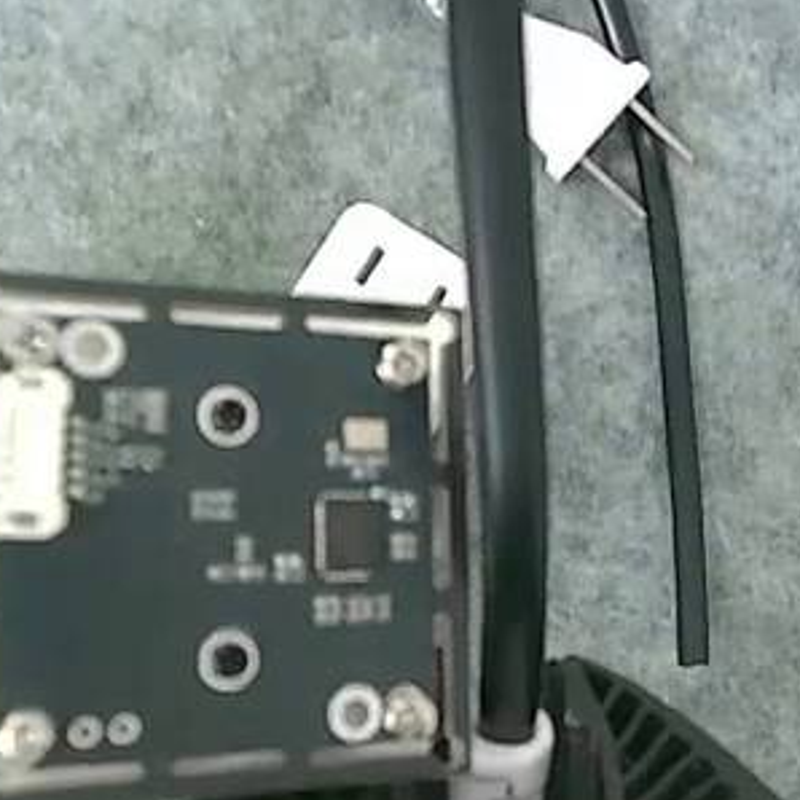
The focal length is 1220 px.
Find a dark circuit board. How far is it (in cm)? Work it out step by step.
Location: (205, 602)
Opposite edges: (206, 797), (214, 292)
Apparent size = √((214 - 206)² + (797 - 292)²) = 505 px
True size ≈ 4.1 cm
Distance = focal length · true size / apparent size = 1220 · 4.1 / 505 = 9.9 cm
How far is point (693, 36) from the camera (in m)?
0.230
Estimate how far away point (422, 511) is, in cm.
10.7
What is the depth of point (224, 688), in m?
0.100
